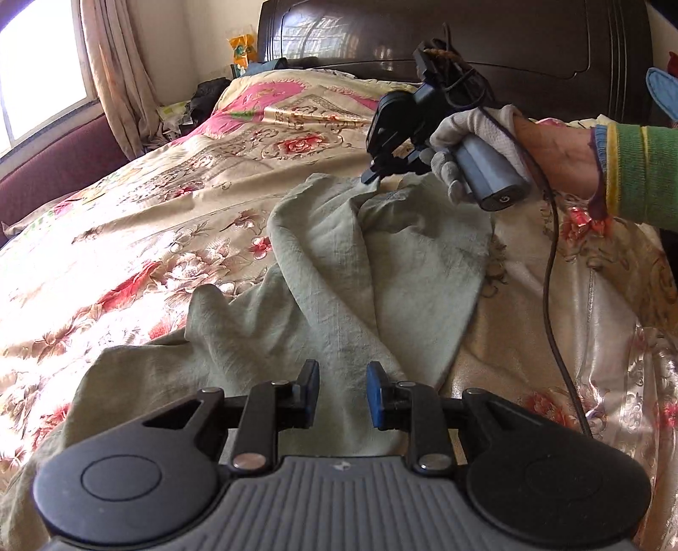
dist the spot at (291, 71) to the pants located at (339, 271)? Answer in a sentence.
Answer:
The 3D distance between the spot at (291, 71) and the pants located at (339, 271) comes to 956 mm.
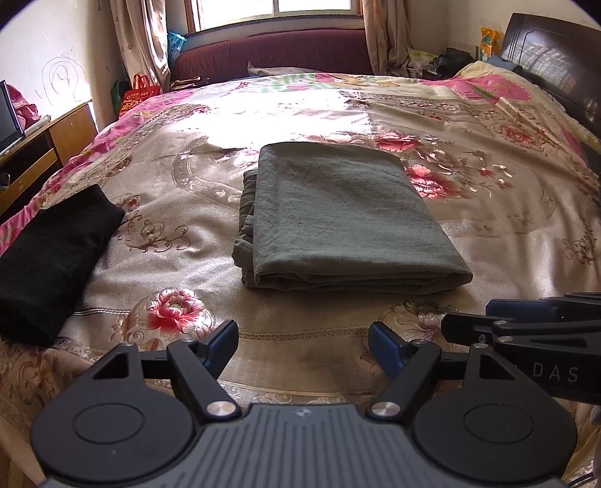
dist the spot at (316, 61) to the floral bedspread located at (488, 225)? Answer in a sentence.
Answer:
The 3D distance between the spot at (316, 61) and the floral bedspread located at (488, 225) comes to 2098 mm.
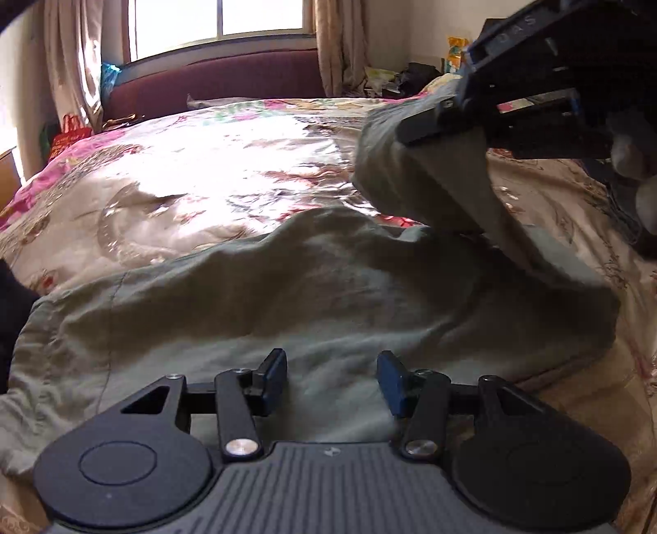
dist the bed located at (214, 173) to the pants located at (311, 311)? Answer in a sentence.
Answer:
The 3D distance between the bed located at (214, 173) and the pants located at (311, 311) comes to 349 mm.
